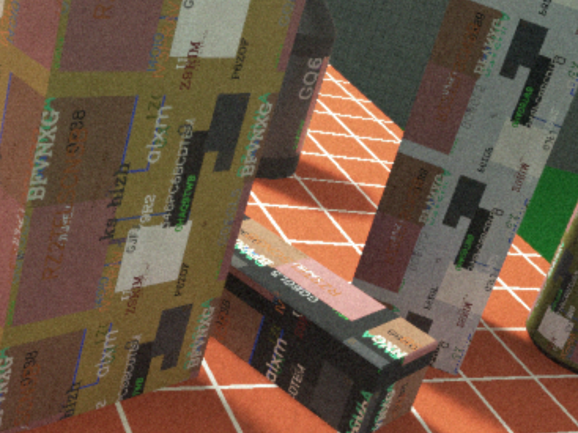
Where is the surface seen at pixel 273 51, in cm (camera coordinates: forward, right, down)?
(34.3, -0.5, -5.8)

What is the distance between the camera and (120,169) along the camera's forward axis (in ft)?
1.053

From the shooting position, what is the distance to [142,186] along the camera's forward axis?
332 millimetres

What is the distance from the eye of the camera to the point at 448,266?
1.463 ft

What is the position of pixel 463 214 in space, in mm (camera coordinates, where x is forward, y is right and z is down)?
(435, 80, -1)

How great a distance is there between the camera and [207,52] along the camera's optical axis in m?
0.322

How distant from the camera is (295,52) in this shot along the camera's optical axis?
58.6 centimetres

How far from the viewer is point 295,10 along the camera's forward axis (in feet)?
1.118

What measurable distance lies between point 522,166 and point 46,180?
0.697 ft

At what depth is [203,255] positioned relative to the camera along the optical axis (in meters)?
0.372

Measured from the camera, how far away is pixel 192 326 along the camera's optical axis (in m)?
0.389

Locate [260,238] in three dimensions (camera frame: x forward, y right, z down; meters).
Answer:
(0.453, -0.013, 0.010)

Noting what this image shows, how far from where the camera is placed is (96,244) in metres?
0.330
